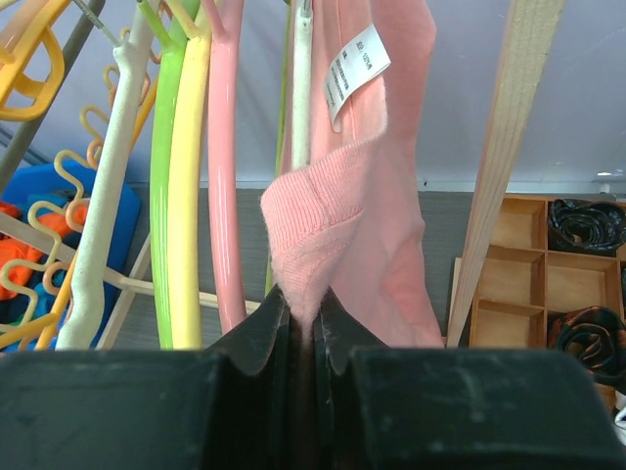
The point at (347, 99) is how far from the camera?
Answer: Somewhere near 14.7 cm.
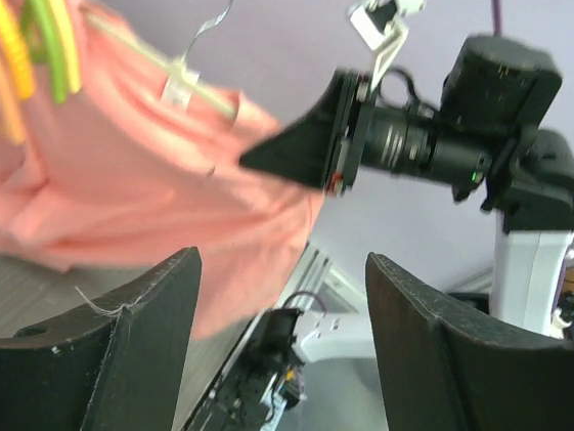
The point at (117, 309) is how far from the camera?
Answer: Somewhere near 8.6 cm.
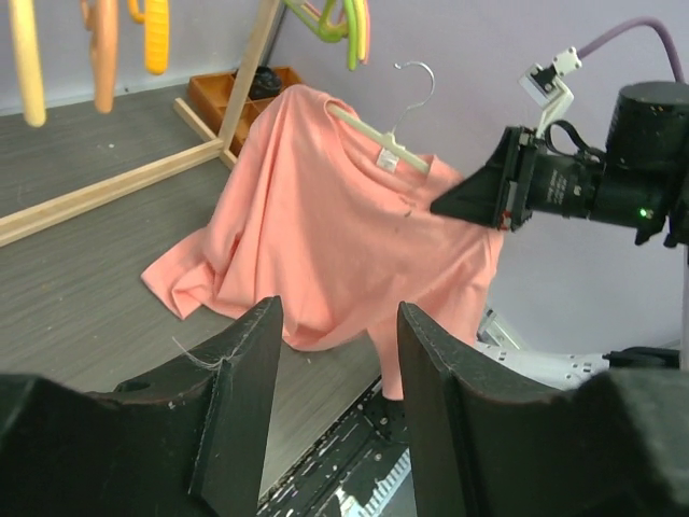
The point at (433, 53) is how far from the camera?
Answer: Somewhere near 77.1 cm.
